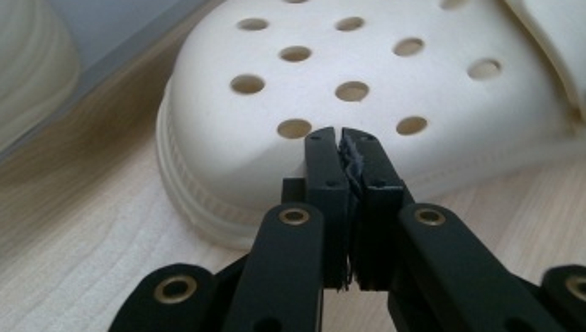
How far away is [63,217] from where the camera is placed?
0.484 ft

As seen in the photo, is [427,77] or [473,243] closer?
[473,243]

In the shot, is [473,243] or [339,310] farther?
[339,310]

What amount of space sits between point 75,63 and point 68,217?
62 millimetres

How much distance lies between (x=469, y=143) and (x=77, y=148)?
155 mm

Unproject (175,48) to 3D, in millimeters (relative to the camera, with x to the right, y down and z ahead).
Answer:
(-58, -59, 182)

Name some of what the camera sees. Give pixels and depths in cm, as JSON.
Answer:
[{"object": "clog", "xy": [383, 78], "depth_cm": 12.0}]

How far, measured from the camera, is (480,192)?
0.596ft

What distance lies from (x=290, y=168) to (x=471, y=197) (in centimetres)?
11.8

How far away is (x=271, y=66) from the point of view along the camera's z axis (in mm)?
123

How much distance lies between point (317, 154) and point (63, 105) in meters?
0.131

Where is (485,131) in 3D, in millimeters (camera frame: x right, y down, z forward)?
(67, -12, 126)

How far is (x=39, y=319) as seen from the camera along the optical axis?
13.5cm

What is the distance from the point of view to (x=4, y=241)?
14.1 centimetres

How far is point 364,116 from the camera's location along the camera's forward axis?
113 millimetres

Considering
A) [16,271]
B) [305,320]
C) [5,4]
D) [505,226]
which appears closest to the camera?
[305,320]

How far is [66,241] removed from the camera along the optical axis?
145 millimetres

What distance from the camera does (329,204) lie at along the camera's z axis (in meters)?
0.079
